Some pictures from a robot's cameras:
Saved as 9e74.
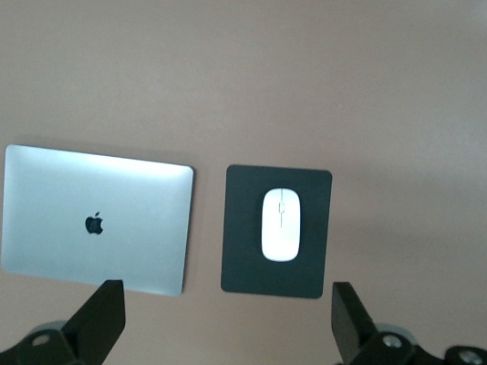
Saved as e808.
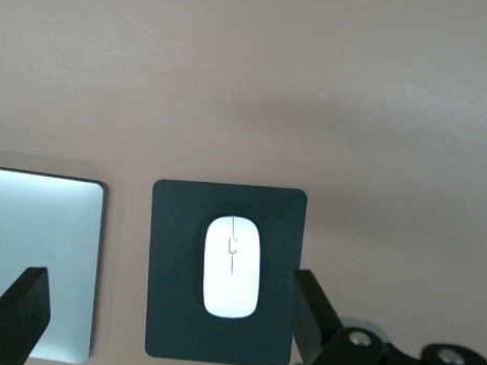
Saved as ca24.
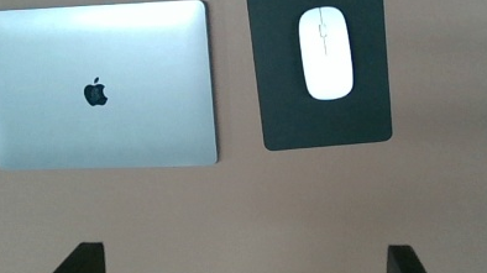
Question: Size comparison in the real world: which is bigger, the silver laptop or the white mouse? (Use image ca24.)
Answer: the silver laptop

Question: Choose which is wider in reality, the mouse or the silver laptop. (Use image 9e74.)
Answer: the silver laptop

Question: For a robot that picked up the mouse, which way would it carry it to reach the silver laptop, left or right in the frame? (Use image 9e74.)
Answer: left

